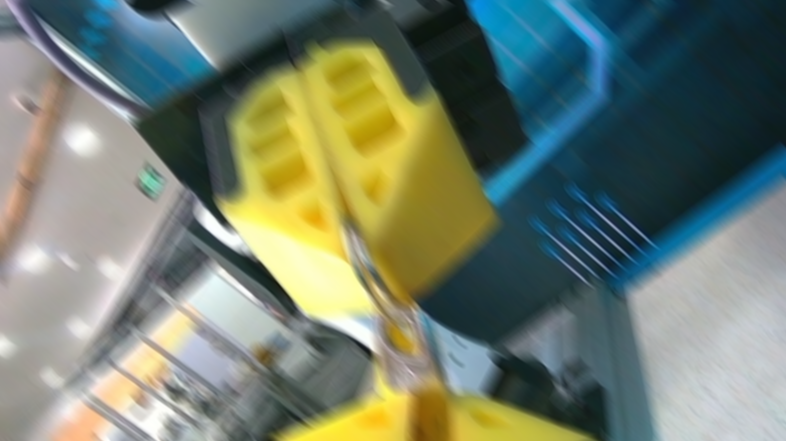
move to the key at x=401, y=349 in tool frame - Left 0.2 inches, up 0.4 inches, forward 0.2 inches.
